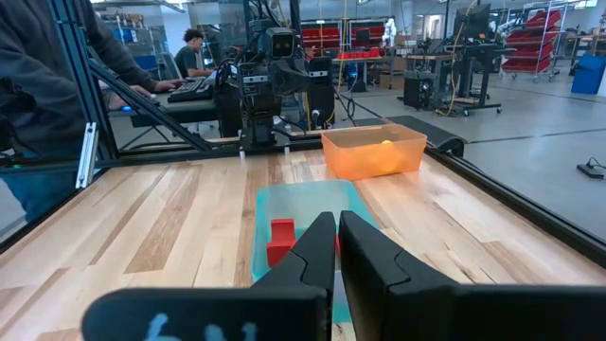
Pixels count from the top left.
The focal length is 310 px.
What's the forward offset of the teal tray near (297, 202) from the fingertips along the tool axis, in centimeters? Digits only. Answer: 28.5
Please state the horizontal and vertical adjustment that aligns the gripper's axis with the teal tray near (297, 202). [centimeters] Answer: 2.6 left, then 13.2 down
